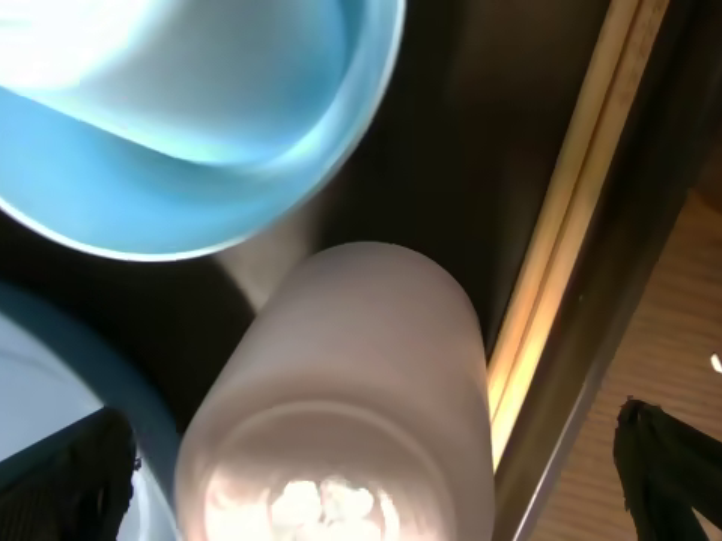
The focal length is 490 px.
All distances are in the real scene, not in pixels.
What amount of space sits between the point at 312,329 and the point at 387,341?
15 mm

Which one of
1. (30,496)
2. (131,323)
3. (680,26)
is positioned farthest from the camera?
(131,323)

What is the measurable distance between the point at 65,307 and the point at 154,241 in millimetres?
74

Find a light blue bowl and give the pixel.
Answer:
[187,136]

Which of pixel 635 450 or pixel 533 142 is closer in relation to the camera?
pixel 635 450

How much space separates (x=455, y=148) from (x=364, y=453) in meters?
0.102

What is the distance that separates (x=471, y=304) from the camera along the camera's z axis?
154mm

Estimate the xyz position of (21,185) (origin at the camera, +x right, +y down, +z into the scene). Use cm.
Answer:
(-8.4, -2.1, 12.0)

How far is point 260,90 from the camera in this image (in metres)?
0.103

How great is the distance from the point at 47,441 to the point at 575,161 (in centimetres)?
14.1

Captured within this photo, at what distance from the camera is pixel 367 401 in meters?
0.080

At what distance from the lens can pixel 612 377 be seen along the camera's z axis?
0.158m

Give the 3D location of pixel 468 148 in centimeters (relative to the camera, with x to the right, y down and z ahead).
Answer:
(3.3, -3.8, 14.9)

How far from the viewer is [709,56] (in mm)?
140

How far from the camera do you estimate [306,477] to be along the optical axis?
3.11 inches

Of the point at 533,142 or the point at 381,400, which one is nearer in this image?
the point at 381,400

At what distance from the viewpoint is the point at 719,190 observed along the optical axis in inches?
5.71

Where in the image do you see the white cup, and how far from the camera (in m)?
(340, 392), 0.080 m

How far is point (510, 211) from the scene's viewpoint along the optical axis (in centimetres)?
15.0
